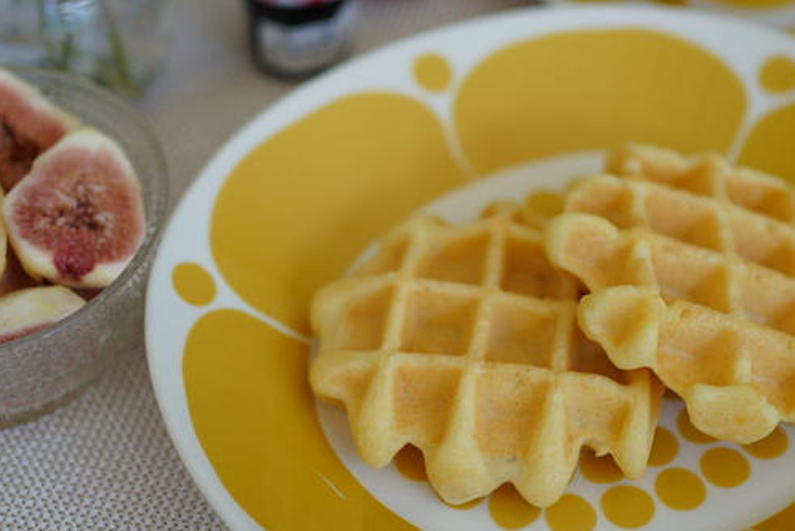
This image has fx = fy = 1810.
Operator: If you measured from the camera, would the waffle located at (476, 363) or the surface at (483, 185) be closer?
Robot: The waffle located at (476, 363)
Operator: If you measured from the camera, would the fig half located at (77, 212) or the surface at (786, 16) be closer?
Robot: The fig half located at (77, 212)
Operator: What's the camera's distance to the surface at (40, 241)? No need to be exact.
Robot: Roughly 50 cm
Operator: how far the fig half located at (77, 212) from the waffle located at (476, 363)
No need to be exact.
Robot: Roughly 12 cm
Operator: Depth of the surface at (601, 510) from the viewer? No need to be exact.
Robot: Roughly 48 cm
